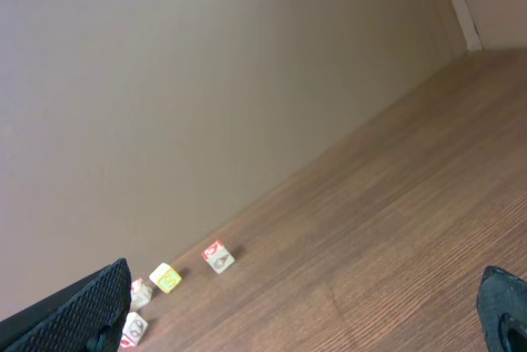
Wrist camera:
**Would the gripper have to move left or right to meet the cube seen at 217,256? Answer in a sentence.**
That's left.

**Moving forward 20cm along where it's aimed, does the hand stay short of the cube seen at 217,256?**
yep

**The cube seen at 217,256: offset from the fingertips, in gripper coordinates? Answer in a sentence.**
Shift 12.3cm left, 27.0cm down and 32.0cm forward.

